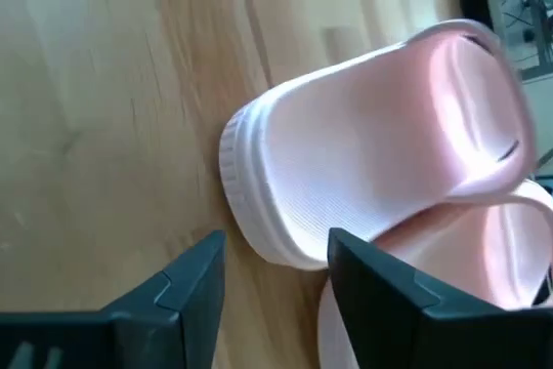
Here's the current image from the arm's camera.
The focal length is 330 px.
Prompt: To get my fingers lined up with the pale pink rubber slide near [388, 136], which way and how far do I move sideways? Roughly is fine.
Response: 0.06 metres to the right, approximately.

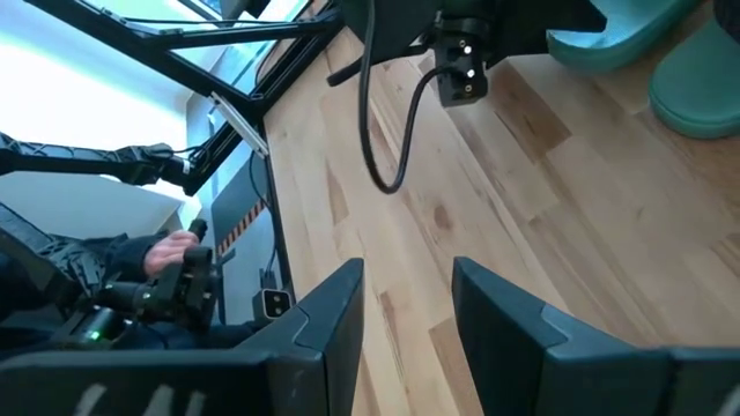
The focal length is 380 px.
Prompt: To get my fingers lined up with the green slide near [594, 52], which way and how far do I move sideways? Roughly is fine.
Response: 0.18 metres to the right, approximately.

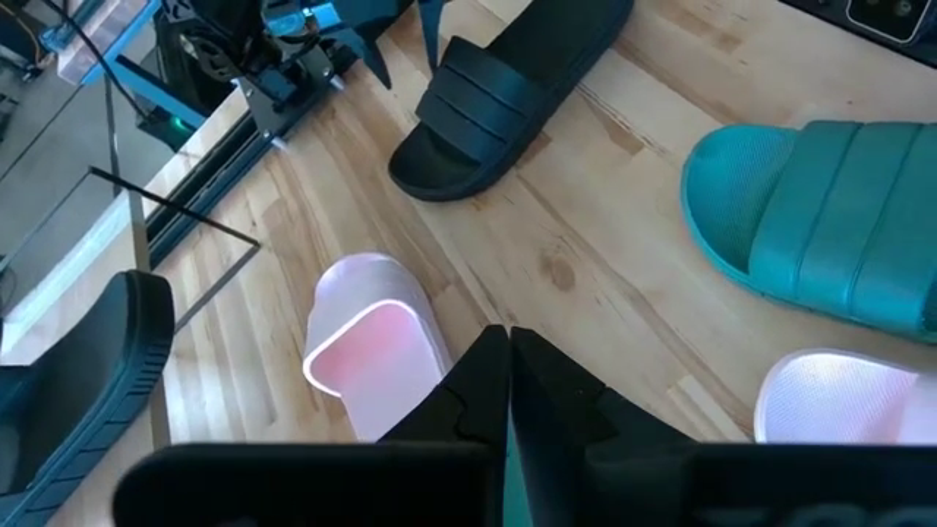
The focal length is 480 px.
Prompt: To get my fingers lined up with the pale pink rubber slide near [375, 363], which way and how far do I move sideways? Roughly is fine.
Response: 0.08 metres to the left, approximately.

